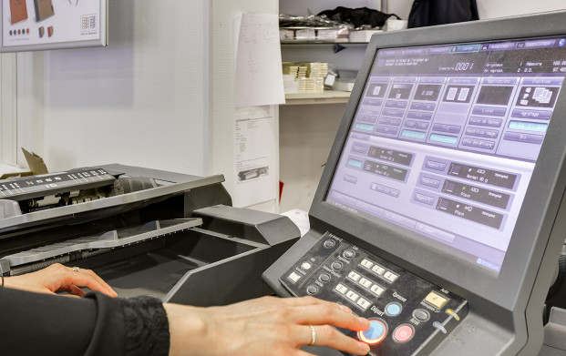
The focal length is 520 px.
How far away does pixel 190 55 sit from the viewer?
139 centimetres

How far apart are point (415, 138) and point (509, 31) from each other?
0.15 metres

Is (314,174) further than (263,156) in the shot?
Yes

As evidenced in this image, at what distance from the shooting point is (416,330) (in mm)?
499

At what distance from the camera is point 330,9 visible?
268 centimetres

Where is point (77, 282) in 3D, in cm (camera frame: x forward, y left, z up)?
(80, 31, -16)

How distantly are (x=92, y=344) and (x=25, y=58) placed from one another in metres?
1.94

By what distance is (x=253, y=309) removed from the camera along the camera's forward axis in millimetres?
549

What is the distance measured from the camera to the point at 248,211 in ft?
3.42

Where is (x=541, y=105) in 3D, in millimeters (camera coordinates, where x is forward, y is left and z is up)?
(492, -243, 69)

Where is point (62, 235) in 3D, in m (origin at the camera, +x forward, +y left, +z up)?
(0.94, 0.39, -0.10)

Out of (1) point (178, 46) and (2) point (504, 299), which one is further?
(1) point (178, 46)

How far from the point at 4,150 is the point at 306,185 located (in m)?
1.47

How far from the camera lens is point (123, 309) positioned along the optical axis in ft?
1.54

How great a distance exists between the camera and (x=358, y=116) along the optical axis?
705 mm

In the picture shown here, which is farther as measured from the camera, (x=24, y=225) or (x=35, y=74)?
(x=35, y=74)

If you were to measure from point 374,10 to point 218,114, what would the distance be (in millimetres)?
1442

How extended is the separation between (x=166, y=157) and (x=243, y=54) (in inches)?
14.5

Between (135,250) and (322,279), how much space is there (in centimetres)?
52

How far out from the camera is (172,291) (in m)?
0.75

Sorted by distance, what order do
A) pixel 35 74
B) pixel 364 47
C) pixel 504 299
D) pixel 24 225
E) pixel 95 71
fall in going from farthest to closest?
pixel 364 47 > pixel 35 74 > pixel 95 71 > pixel 24 225 > pixel 504 299

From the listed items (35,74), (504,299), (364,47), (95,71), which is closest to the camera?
(504,299)

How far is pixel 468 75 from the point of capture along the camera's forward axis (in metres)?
0.58
